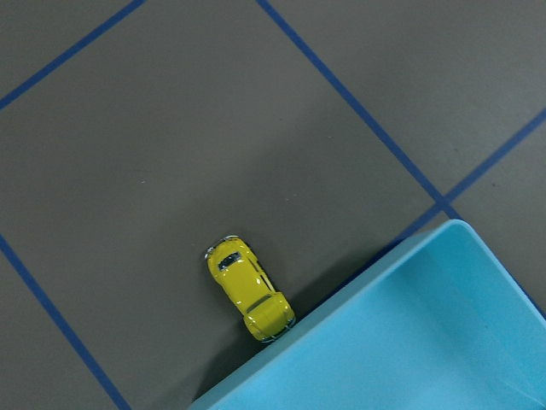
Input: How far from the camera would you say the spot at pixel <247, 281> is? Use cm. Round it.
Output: around 41 centimeters
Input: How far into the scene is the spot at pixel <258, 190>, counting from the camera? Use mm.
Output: around 447 millimeters
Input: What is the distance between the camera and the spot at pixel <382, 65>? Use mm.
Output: around 465 millimeters
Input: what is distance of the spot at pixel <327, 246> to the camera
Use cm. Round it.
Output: around 44 centimeters
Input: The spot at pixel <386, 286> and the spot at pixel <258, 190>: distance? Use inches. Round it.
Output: around 7 inches
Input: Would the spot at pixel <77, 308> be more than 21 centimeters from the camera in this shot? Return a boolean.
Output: true
